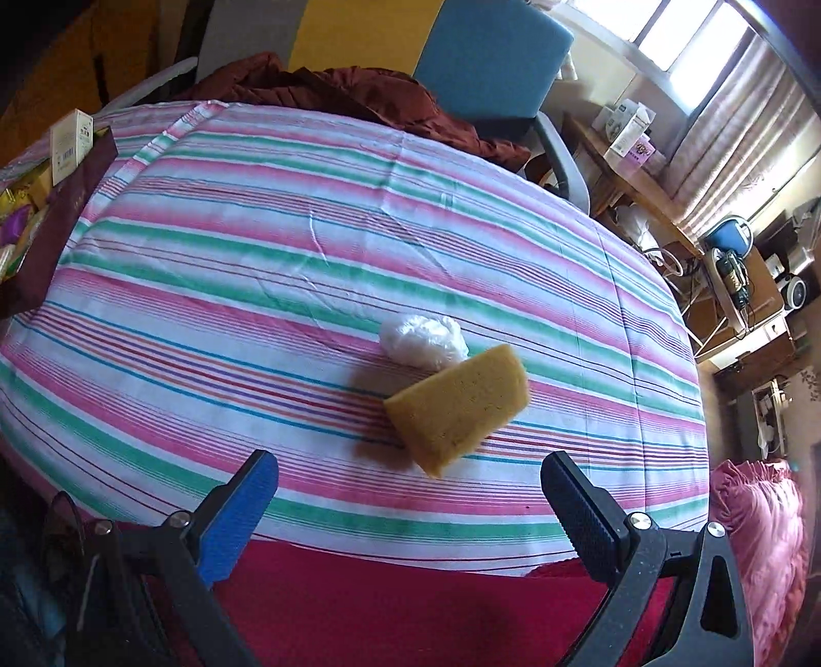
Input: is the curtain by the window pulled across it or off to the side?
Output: off to the side
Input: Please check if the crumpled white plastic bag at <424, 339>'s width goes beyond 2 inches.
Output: Nope
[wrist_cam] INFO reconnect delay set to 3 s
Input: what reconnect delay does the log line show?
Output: 3 s
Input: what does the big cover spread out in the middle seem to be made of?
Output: it looks like it's made of woven fabric.
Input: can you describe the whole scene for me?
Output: a gripper with two dark jaws is reaching over a table with a striped cloth, where a yellow sponge-like block sits next to a crumpled white clump. behind it there's a chair with a reddish-brown cloth on it, and a bright window with a curtain at the upper right. the right side of the room is cluttered with boxes and other household items.
